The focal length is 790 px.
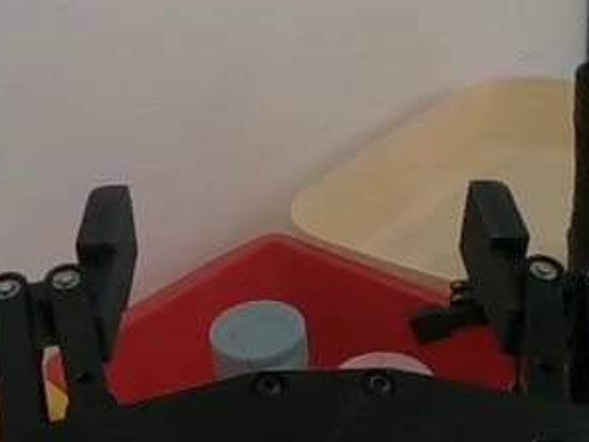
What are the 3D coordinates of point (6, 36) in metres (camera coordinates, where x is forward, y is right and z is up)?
(0.416, -0.157, 0.100)

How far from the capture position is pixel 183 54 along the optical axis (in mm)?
509

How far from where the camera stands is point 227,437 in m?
0.109

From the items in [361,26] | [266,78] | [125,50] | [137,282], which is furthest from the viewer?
[361,26]

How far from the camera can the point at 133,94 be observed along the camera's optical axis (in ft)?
1.600

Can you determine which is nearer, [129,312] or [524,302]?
[524,302]

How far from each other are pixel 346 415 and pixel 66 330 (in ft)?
0.195

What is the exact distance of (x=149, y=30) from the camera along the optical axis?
0.484 metres

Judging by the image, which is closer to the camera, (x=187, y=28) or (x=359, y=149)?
(x=187, y=28)

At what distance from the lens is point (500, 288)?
15.6cm

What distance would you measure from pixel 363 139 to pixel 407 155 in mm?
45

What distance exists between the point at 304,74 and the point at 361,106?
83mm

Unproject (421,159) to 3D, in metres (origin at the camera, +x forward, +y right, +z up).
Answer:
(0.674, 0.109, 0.054)

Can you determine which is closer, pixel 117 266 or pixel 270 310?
pixel 117 266

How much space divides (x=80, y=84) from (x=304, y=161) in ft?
0.725

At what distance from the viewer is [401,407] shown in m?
0.113

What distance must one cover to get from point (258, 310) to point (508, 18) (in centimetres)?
52.8

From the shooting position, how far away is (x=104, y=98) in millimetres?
472

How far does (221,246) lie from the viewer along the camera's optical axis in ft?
1.902

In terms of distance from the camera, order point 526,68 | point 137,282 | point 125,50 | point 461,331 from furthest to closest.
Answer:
point 526,68
point 137,282
point 125,50
point 461,331

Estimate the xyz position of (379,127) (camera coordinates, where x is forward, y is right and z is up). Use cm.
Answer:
(69.4, 7.6, 8.4)

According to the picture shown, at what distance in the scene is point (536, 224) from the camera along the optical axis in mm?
639

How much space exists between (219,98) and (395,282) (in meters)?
0.183
